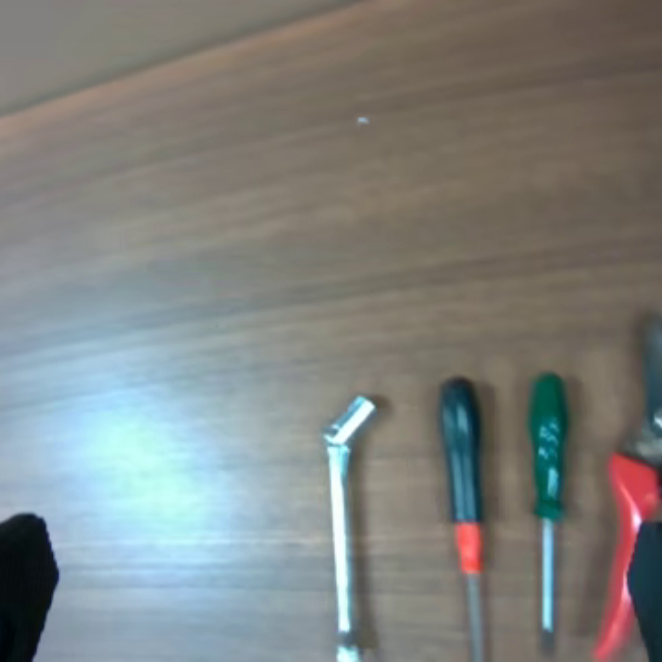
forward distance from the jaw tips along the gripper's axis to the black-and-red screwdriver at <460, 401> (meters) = 0.20
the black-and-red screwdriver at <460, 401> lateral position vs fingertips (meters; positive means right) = +0.06
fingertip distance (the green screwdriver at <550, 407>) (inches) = 9
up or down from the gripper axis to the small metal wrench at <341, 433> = down
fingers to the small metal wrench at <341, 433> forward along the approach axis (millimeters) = 213
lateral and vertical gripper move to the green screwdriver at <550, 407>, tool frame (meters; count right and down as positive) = +0.11, +0.09
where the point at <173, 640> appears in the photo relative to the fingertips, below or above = below
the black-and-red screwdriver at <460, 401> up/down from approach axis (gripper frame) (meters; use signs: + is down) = +0.10
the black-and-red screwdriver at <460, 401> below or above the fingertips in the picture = above
